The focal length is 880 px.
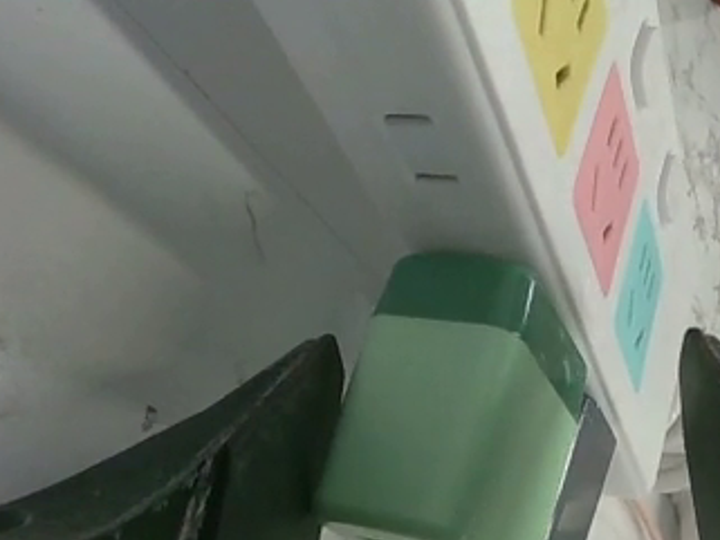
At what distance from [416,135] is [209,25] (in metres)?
0.063

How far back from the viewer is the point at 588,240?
14.9 cm

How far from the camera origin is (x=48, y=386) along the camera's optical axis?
13.8cm

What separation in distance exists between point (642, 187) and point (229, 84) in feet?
0.279

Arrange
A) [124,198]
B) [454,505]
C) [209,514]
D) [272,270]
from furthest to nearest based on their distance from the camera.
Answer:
[272,270] → [124,198] → [454,505] → [209,514]

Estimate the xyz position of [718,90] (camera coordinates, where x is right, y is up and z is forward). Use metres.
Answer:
(0.168, 0.084, 0.389)

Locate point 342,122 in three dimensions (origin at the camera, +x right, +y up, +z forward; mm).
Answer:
(-2, 20, 120)

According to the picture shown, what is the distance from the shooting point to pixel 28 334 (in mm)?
136

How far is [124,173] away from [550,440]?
0.080m

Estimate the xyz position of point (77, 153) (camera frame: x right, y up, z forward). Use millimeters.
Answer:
(-43, 18, 143)

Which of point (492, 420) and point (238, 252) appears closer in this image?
point (492, 420)

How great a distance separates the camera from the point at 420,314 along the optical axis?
0.426 ft

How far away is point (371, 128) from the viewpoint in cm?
11.9

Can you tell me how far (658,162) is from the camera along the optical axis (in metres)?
0.188

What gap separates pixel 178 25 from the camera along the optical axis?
0.520 ft

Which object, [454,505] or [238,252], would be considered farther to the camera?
[238,252]

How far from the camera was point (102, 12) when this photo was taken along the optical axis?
14.7 cm

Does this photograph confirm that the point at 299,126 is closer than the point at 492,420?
No

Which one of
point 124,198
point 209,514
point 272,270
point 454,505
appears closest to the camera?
point 209,514

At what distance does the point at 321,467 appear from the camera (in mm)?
125

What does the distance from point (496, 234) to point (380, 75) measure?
0.035m

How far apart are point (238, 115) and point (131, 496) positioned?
0.097 meters
